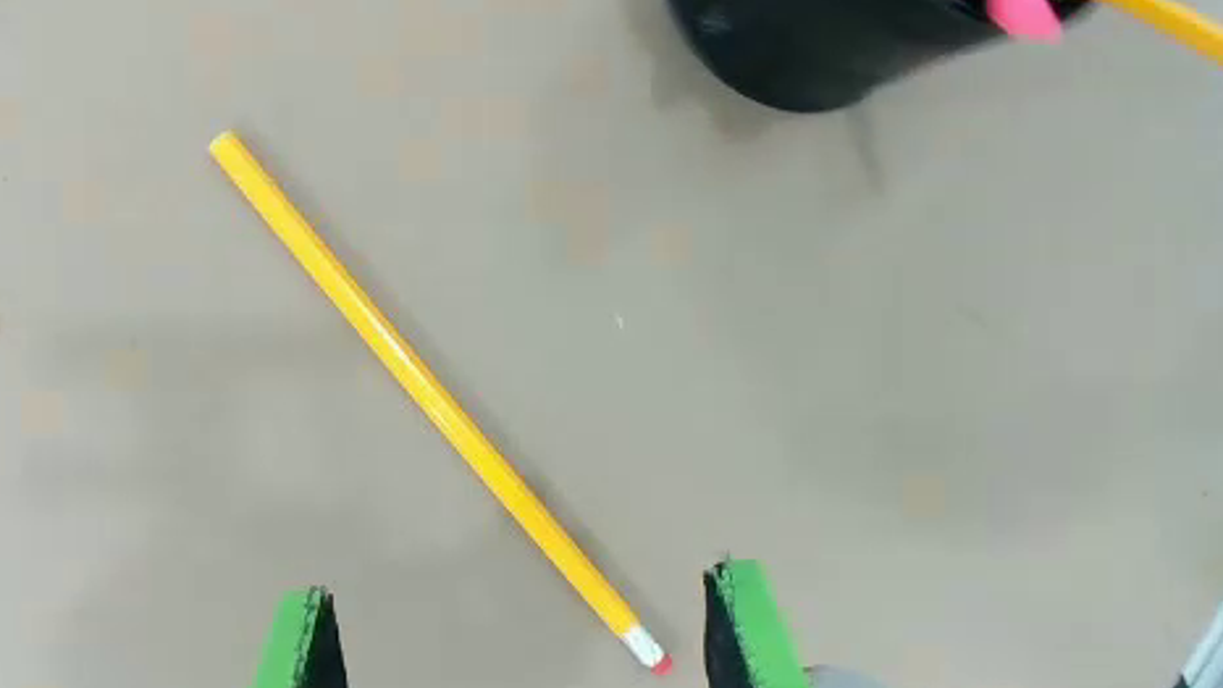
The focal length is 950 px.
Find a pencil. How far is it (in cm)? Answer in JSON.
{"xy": [282, 216], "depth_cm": 23.4}
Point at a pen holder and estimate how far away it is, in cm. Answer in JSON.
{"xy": [793, 6], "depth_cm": 19.2}
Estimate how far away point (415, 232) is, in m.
0.24
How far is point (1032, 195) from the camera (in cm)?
26.8
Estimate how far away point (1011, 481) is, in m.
0.27
